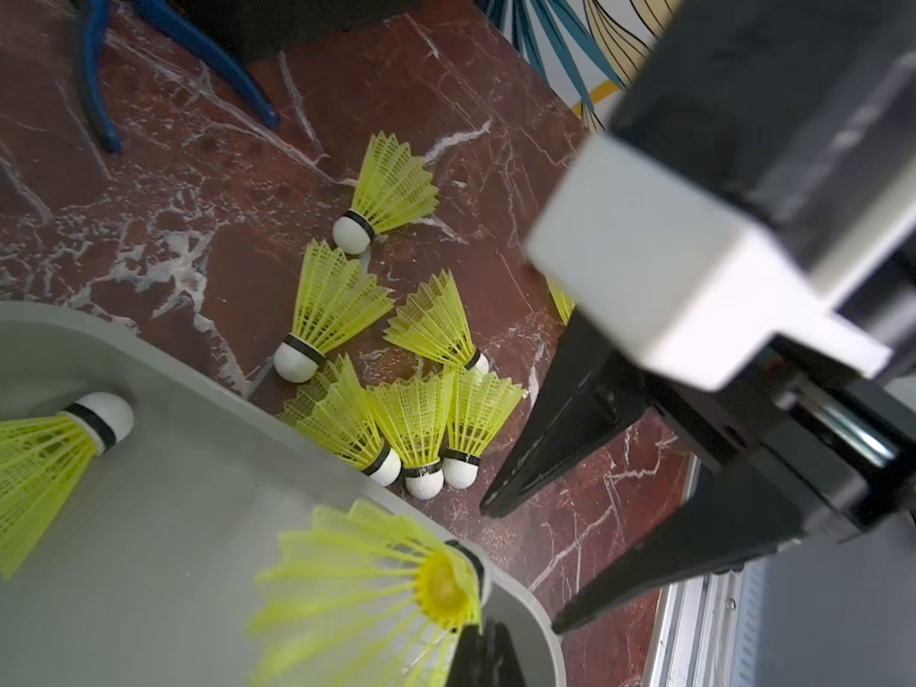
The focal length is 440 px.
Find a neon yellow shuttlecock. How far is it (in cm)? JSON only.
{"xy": [394, 198], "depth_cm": 32.2}
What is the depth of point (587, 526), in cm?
37.5
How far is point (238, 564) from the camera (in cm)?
24.4
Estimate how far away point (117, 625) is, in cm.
21.3
